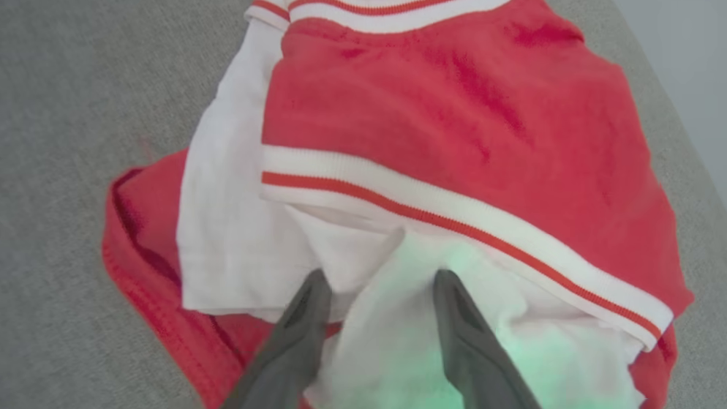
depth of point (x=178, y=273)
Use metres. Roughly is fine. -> 0.12 metres, roughly.
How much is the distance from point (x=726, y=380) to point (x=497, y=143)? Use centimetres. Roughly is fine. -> Looks like 22 centimetres.
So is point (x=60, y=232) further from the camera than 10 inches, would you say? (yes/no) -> no
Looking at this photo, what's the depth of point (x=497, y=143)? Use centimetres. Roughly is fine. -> I'd say 13 centimetres.
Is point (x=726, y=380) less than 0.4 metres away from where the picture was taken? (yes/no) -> yes
